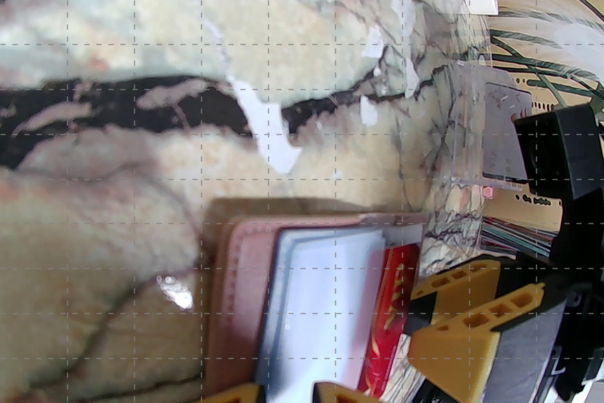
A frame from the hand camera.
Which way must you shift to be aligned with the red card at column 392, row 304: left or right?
right

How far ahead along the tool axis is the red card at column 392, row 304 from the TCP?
46 millimeters

